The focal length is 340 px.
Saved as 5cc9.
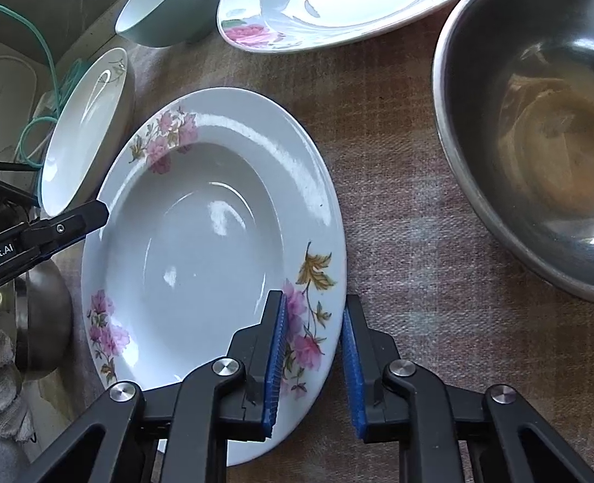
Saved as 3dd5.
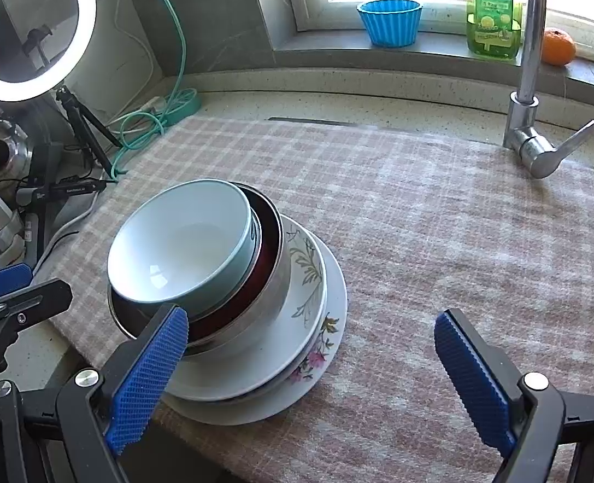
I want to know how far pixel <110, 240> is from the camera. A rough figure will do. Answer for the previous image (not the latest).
21 cm
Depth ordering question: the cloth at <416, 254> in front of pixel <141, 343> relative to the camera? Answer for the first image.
yes
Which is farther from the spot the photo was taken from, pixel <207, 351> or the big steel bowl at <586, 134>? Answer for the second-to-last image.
pixel <207, 351>
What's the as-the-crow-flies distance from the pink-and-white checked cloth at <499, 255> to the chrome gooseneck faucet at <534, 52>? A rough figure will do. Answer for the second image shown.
22 cm
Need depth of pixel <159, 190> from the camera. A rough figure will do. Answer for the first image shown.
20 cm
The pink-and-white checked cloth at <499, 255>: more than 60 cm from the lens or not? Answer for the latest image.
no
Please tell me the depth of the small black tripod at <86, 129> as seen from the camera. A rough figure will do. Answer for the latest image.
52 cm
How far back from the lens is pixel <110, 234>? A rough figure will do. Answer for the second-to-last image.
21 cm
